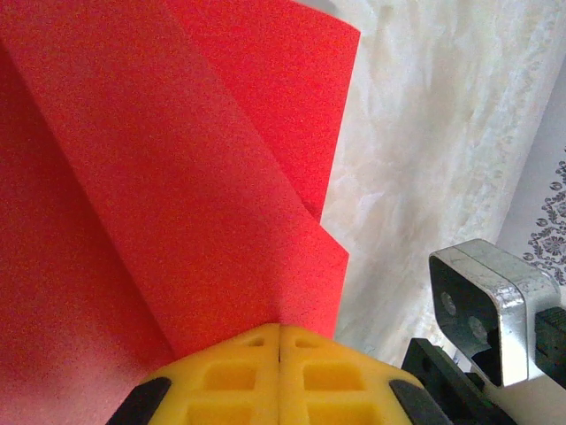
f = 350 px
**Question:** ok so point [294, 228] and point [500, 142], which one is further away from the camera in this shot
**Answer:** Point [500, 142].

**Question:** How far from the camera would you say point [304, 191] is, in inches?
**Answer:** Roughly 3.8 inches.

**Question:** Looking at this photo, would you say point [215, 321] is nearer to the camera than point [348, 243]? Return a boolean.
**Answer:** True

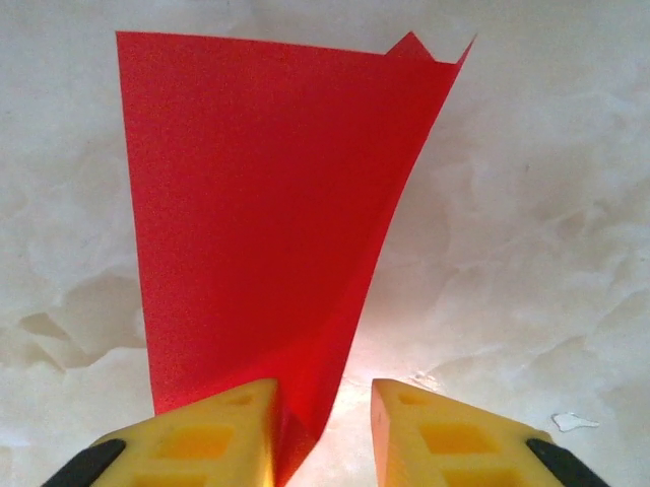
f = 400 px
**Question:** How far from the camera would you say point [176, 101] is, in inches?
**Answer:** Roughly 4.4 inches.

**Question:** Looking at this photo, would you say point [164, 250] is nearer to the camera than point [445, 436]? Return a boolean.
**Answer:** False

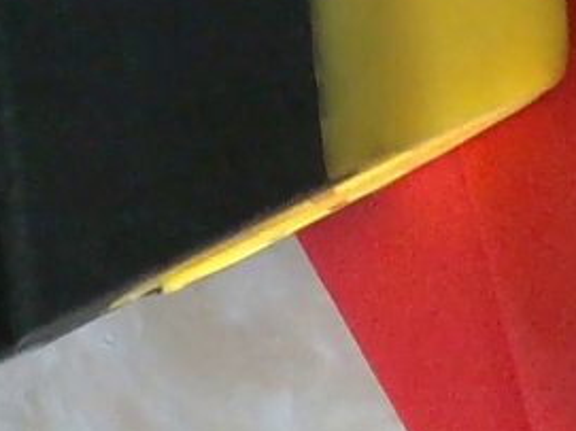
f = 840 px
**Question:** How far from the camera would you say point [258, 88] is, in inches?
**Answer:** Roughly 3.1 inches.

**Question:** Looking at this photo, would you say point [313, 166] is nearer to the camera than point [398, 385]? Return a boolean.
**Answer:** True

